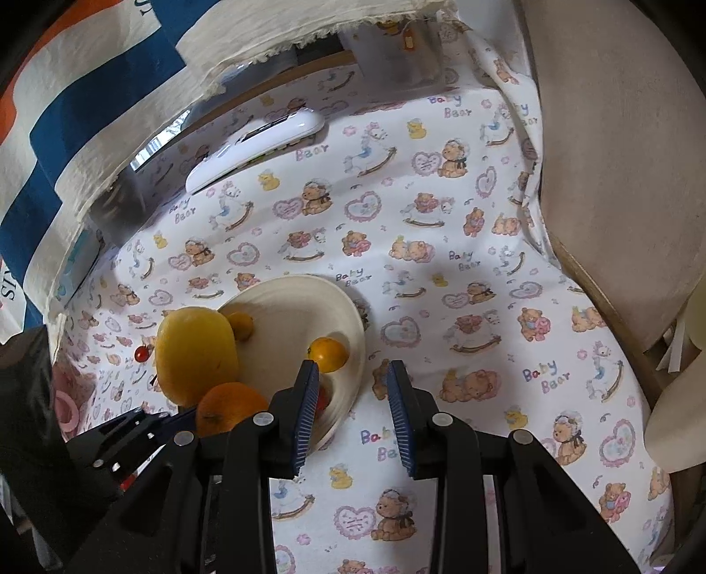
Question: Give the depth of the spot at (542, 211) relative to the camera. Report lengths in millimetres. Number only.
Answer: 241

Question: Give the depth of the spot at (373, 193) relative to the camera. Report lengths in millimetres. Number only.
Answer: 239

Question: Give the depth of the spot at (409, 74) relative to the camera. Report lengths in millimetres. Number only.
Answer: 172

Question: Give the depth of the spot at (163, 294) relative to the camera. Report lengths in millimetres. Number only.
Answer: 271

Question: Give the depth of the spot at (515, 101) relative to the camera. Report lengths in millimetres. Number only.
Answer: 161

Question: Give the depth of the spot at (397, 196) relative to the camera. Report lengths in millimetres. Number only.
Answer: 241

